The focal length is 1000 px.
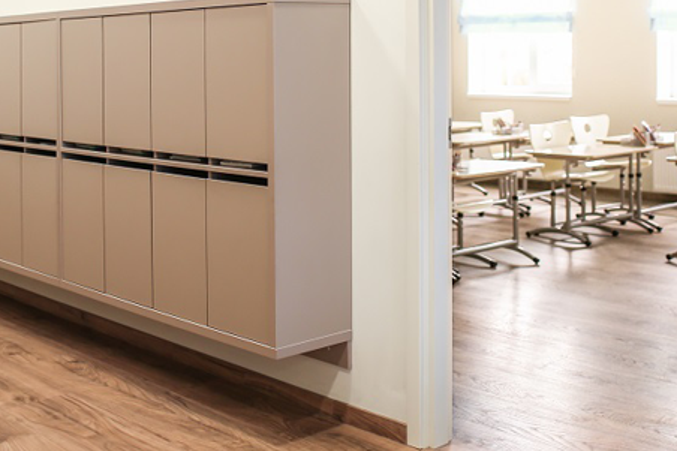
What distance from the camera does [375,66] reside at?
12.0 feet

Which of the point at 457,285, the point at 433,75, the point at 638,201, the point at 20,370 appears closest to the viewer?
the point at 433,75

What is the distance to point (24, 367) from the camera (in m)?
4.64

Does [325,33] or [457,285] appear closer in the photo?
[325,33]

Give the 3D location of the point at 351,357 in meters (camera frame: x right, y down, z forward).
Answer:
(0.05, 0.50, 3.86)

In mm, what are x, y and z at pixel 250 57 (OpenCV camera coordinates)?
(-316, -606, 3590)

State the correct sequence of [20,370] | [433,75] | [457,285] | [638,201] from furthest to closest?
[638,201], [457,285], [20,370], [433,75]

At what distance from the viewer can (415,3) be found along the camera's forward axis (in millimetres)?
3425

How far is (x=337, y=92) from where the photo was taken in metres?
3.71

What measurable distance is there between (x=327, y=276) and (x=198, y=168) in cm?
68

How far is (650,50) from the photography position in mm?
9252

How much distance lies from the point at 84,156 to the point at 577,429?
8.22 ft

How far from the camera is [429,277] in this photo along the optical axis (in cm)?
355

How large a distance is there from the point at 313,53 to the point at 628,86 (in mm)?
6549

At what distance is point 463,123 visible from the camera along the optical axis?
9.40m

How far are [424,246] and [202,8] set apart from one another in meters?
1.24

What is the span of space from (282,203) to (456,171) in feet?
10.1

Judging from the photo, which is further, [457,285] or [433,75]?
[457,285]

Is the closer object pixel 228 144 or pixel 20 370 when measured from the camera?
pixel 228 144

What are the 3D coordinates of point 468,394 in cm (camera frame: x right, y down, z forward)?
(54, 70, 418)

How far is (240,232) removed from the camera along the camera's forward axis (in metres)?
3.73

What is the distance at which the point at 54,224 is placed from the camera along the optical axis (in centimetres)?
491

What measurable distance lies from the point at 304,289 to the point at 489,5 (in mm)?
7490
